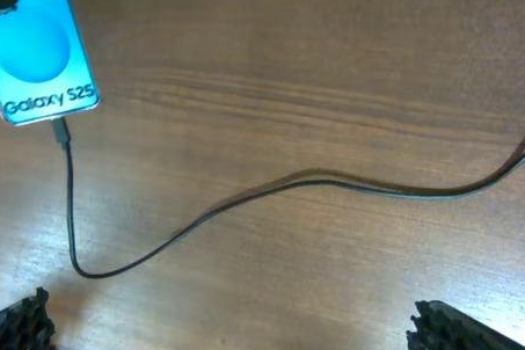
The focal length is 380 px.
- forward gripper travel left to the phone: 8 in
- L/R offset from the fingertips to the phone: 6 in to the left
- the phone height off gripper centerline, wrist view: 2 in up
